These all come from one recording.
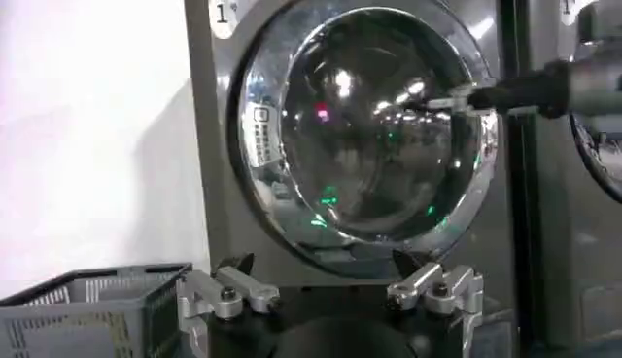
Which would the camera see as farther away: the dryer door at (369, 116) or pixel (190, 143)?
pixel (190, 143)
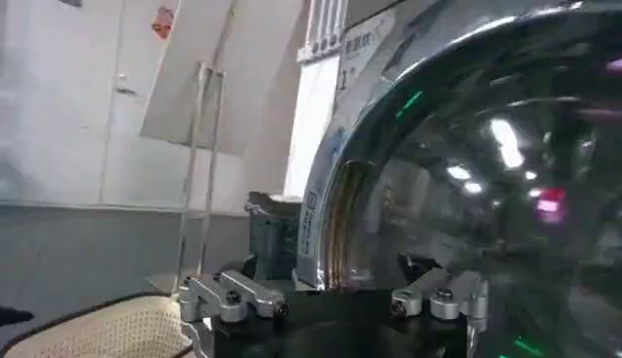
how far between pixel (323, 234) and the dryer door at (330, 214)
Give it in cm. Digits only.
3.4
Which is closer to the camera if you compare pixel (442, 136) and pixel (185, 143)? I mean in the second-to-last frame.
pixel (442, 136)
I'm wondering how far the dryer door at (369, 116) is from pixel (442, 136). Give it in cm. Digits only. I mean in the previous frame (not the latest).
15.1
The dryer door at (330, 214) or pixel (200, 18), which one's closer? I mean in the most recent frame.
dryer door at (330, 214)
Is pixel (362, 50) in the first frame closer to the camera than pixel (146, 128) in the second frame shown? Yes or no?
Yes
